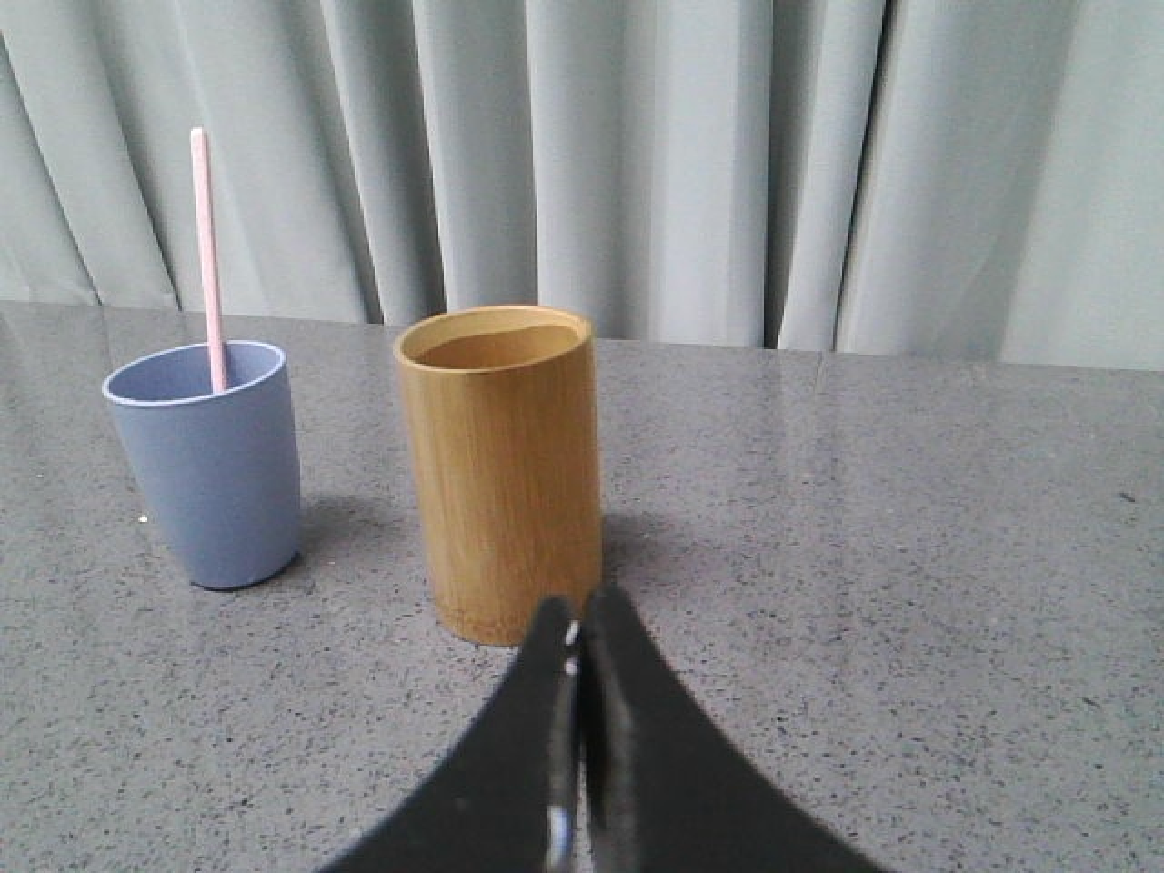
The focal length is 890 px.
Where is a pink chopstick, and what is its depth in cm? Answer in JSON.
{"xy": [200, 150], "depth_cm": 44.2}
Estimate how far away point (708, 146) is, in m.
0.651
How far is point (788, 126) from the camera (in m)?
0.649
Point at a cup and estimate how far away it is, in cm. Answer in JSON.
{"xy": [495, 377], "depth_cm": 33.1}
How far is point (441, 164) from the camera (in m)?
0.724
